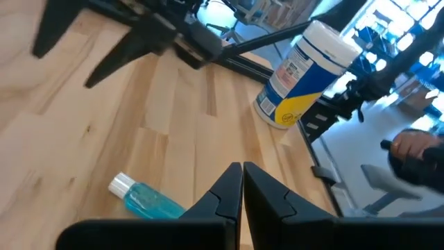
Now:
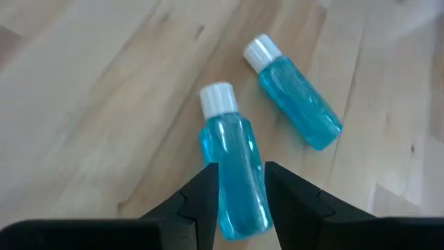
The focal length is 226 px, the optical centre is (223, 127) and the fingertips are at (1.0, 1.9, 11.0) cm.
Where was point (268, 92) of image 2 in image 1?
[133, 212]
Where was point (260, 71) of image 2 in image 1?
[123, 197]
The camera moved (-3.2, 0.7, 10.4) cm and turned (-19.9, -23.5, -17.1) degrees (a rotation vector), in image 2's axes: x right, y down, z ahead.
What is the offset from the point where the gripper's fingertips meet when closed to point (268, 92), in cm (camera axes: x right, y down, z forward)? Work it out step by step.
In image 1: (133, 212)
Lens distortion: small
Without the rotation = (133, 212) rotated by (19.9, 23.5, 17.1) degrees = (224, 114)
Parallax in x = 224 - 268 = -44 px
Pixels from centre = 224 - 223 = 1 px
Depth = (focal length * move right - pixels from centre * move ahead) / parallax = (226 * (-3.2) - 1 * 10.4) / (-44) = (-723.2 - 10.4) / (-44) = -733.6 / (-44) = 16.7 cm
Right of the camera = (x - centre x) * depth / focal length = (268 - 223) * 16.7 / 226 = 3.3 cm
Down from the camera = (y - centre y) * depth / focal length = (92 - 127) * 16.7 / 226 = -2.6 cm
Offset = (right, down, depth) - fingertips = (3.3, -2.6, 16.7) - (1.0, 1.9, 11.0) = (2.3, -4.5, 5.7) cm
Is that point where the fingertips would close? no
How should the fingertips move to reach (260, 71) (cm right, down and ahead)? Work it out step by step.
In image 1: (123, 197)
Lens distortion: small
Without the rotation = (123, 197) rotated by (19.9, 23.5, 17.1) degrees = (219, 98)
Parallax in x = 219 - 260 = -41 px
Pixels from centre = 219 - 223 = -4 px
Depth = (focal length * move right - pixels from centre * move ahead) / parallax = (226 * (-3.2) - (-4) * 10.4) / (-41) = (-723.2 - (-41.6)) / (-41) = -681.6 / (-41) = 16.6 cm
Right of the camera = (x - centre x) * depth / focal length = (260 - 223) * 16.6 / 226 = 2.7 cm
Down from the camera = (y - centre y) * depth / focal length = (71 - 127) * 16.6 / 226 = -4.1 cm
Offset = (right, down, depth) - fingertips = (2.7, -4.1, 16.6) - (1.0, 1.9, 11.0) = (1.7, -6.0, 5.6) cm
Is that point where the fingertips would close? no
